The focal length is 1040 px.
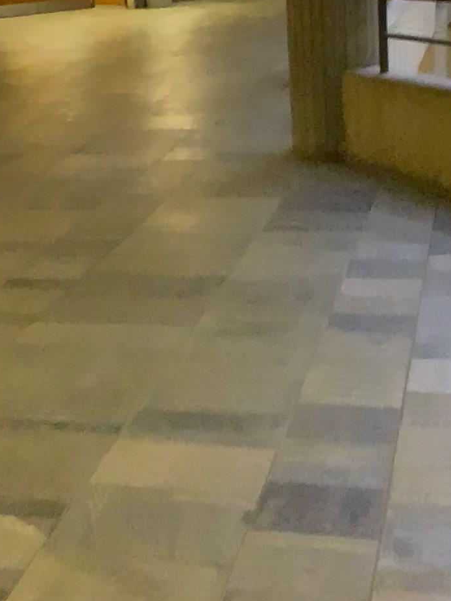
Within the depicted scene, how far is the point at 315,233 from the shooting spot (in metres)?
4.48

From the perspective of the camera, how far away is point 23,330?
3.63 meters

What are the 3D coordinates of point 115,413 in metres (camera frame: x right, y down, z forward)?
(-0.32, 0.32, 3.03)

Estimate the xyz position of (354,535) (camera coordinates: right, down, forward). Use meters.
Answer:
(0.29, 0.53, 2.38)

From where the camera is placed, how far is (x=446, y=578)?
86.4 inches

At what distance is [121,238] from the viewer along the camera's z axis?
14.8ft

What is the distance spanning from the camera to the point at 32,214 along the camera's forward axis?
491cm

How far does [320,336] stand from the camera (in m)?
3.45

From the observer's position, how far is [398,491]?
253 centimetres

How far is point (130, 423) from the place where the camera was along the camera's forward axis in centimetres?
297

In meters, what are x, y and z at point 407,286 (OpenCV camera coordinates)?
(0.67, -0.05, 3.80)

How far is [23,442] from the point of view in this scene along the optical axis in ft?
9.52
